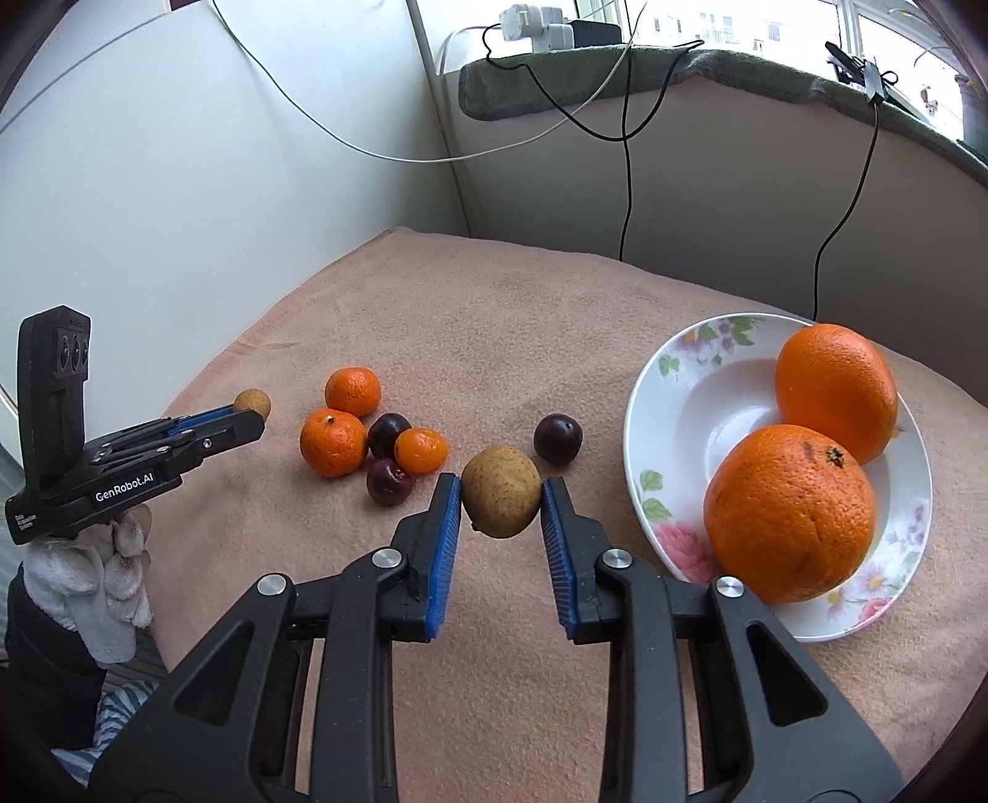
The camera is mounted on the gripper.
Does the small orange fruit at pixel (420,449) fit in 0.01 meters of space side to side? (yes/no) no
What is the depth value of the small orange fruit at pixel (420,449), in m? 0.191 meters
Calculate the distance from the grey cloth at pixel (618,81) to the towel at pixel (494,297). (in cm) 27.4 centimeters
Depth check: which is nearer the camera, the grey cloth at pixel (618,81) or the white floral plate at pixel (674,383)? the white floral plate
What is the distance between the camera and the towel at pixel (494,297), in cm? 29.9 centimeters
